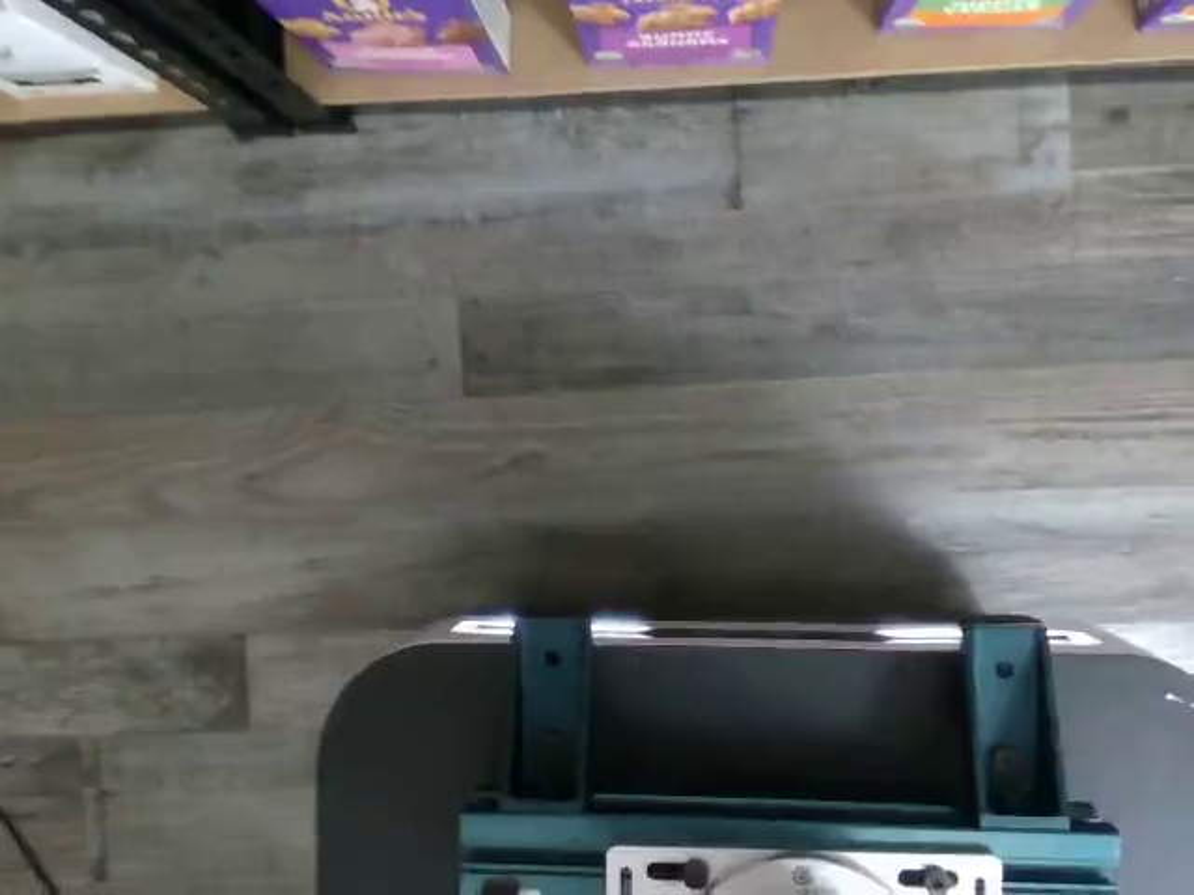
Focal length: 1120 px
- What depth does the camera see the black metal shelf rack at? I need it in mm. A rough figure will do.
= 765
